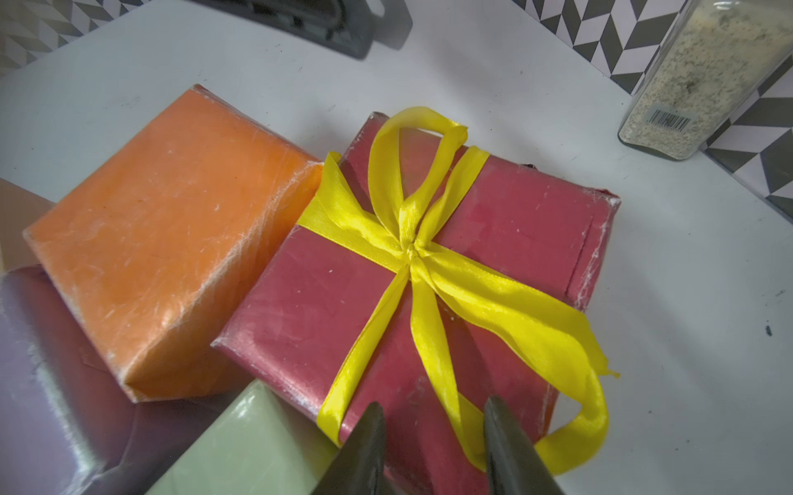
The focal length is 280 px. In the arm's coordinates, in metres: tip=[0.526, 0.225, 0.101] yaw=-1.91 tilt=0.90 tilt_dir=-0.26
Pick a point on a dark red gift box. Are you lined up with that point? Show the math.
Dark red gift box: at (530, 224)
Where the gripper would land if lowered straight down: (410, 411)
Gap right in the image ≈ 0.052 m
Gap up in the image ≈ 0.068 m
Image right, in the arm's axes = (cos(yaw), sin(yaw)) = (cos(-1.91), sin(-1.91)) = (-0.333, -0.943)
Image up, in the arm's axes = (-sin(yaw), cos(yaw)) = (0.943, -0.333)
Move = gap right * image right + gap up * image up = 0.052 * (-0.333, -0.943) + 0.068 * (0.943, -0.333) = (0.047, -0.072) m
Target = tip + move = (0.526, 0.225) + (0.047, -0.072) = (0.573, 0.153) m
Distance to move = sqrt(0.047^2 + (-0.072)^2) = 0.086 m
Lined up (within 0.02 m)? 0.086 >= 0.02, so no
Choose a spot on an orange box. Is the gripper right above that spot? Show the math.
Orange box: at (155, 246)
Where the gripper would land if lowered straight down: (410, 411)
Gap right in the image ≈ -0.133 m
Gap up in the image ≈ 0.068 m
Image right, in the arm's axes = (cos(yaw), sin(yaw)) = (cos(-1.91), sin(-1.91)) = (-0.333, -0.943)
Image up, in the arm's axes = (-sin(yaw), cos(yaw)) = (0.943, -0.333)
Move = gap right * image right + gap up * image up = -0.133 * (-0.333, -0.943) + 0.068 * (0.943, -0.333) = (0.108, 0.103) m
Target = tip + move = (0.526, 0.225) + (0.108, 0.103) = (0.634, 0.328) m
Distance to move = sqrt(0.108^2 + 0.103^2) = 0.149 m
Lined up (within 0.02 m)? 0.149 >= 0.02, so no
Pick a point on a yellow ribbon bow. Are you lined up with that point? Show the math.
Yellow ribbon bow: at (546, 332)
Where the gripper would land if lowered straight down: (410, 411)
Gap right in the image ≈ 0.048 m
Gap up in the image ≈ 0.023 m
Image right, in the arm's axes = (cos(yaw), sin(yaw)) = (cos(-1.91), sin(-1.91)) = (-0.333, -0.943)
Image up, in the arm's axes = (-sin(yaw), cos(yaw)) = (0.943, -0.333)
Move = gap right * image right + gap up * image up = 0.048 * (-0.333, -0.943) + 0.023 * (0.943, -0.333) = (0.006, -0.053) m
Target = tip + move = (0.526, 0.225) + (0.006, -0.053) = (0.532, 0.172) m
Distance to move = sqrt(0.006^2 + (-0.053)^2) = 0.053 m
Lined up (within 0.02 m)? 0.053 >= 0.02, so no
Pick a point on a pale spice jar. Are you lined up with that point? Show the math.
Pale spice jar: at (731, 40)
Where the gripper would land if lowered straight down: (410, 411)
Gap right in the image ≈ 0.178 m
Gap up in the image ≈ 0.173 m
Image right, in the arm's axes = (cos(yaw), sin(yaw)) = (cos(-1.91), sin(-1.91)) = (-0.333, -0.943)
Image up, in the arm's axes = (-sin(yaw), cos(yaw)) = (0.943, -0.333)
Move = gap right * image right + gap up * image up = 0.178 * (-0.333, -0.943) + 0.173 * (0.943, -0.333) = (0.104, -0.225) m
Target = tip + move = (0.526, 0.225) + (0.104, -0.225) = (0.630, 0.000) m
Distance to move = sqrt(0.104^2 + (-0.225)^2) = 0.248 m
Lined up (within 0.02 m)? 0.248 >= 0.02, so no
